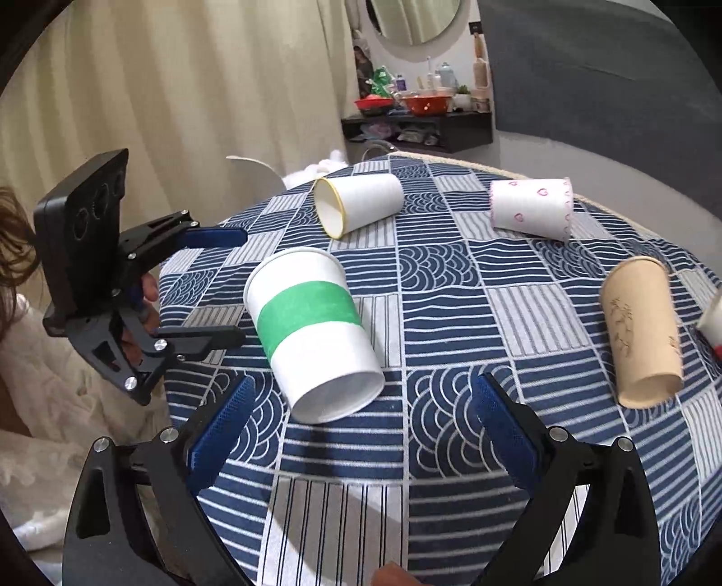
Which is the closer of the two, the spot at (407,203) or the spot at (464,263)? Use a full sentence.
Comparing the spot at (407,203) and the spot at (464,263), the smaller distance from the camera belongs to the spot at (464,263).
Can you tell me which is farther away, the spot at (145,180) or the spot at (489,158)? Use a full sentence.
Comparing the spot at (489,158) and the spot at (145,180), the more distant object is the spot at (489,158).
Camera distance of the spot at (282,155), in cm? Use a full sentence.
The spot at (282,155) has a depth from the camera of 106.3 centimetres.
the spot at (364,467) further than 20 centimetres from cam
no
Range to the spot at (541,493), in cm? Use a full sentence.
Seen from the camera, the spot at (541,493) lies at a depth of 4.5 centimetres.
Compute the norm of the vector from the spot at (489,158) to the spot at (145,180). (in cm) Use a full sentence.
In the real scene, the spot at (489,158) and the spot at (145,180) are separated by 140.5 centimetres, point to point.
